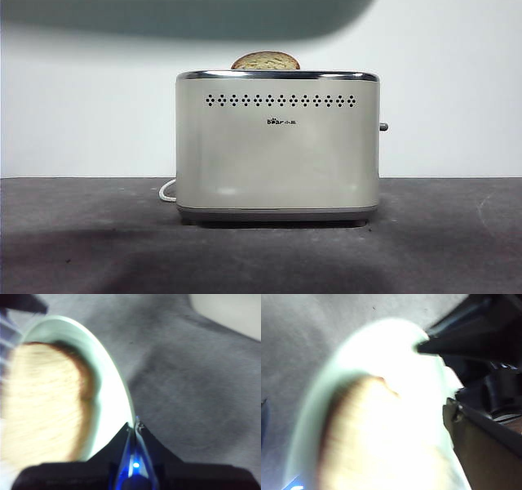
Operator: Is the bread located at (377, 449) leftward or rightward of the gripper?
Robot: right
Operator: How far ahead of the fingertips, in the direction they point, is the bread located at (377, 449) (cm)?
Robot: 1.2
